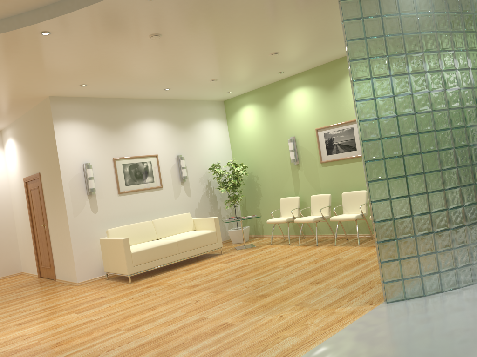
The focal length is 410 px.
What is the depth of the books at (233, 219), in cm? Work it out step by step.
Edge pixels: (225, 219), (239, 219)
Actual size: about 30.4 cm
Size in pixels = 239 - 225 = 14 px
Depth = focal length * actual size / size in pixels = 410 * 30.4 / 14 = 890.3 cm
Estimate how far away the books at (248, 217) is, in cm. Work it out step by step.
Edge pixels: (238, 218), (256, 216)
Actual size: about 38.3 cm
Size in pixels = sqrt((256 - 238)^2 + (218 - 216)^2) = 18 px
Depth = focal length * actual size / size in pixels = 410 * 38.3 / 18 = 872.4 cm
